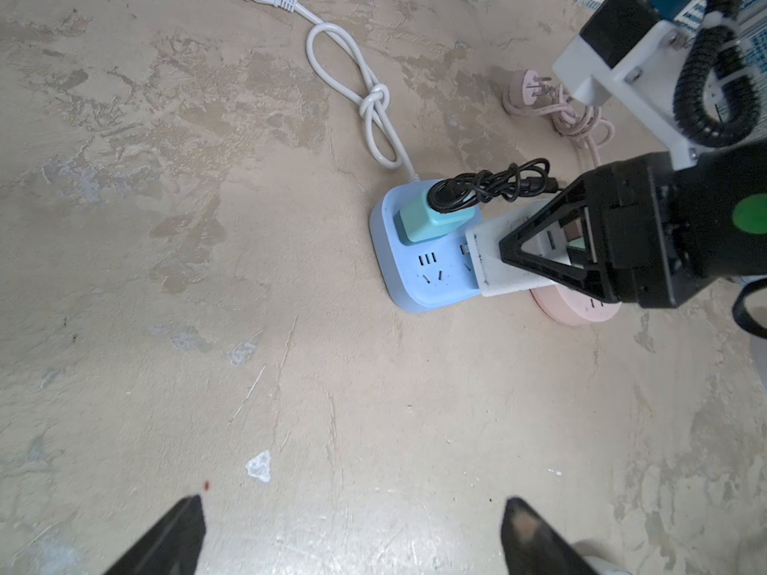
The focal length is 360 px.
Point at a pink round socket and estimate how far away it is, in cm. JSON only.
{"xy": [572, 308], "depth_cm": 32.8}
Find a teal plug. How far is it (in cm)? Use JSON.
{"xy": [425, 225], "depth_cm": 25.6}
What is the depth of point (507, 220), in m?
0.26
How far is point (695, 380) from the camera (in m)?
0.41
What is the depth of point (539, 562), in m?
0.08
